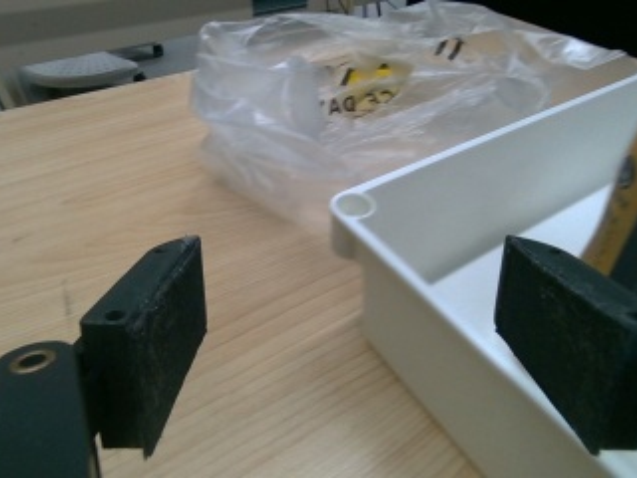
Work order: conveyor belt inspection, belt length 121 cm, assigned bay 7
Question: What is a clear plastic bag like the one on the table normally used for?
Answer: Holding or carrying things

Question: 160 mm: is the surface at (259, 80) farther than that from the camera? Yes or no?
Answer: yes

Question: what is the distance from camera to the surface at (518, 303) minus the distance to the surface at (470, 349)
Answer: Approximately -51 mm.

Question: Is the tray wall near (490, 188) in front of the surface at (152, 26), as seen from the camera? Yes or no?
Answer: yes

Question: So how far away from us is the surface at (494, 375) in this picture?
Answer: Somewhere near 142 mm.

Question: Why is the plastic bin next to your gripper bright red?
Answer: It isn't red; the bin is white.

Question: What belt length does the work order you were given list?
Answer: 121 cm

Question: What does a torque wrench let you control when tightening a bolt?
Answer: How much torque is applied

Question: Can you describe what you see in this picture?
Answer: Two black gripper fingers are positioned around the wall of a white plastic bin on a light wood-look table, with a crumpled clear plastic bag behind it.

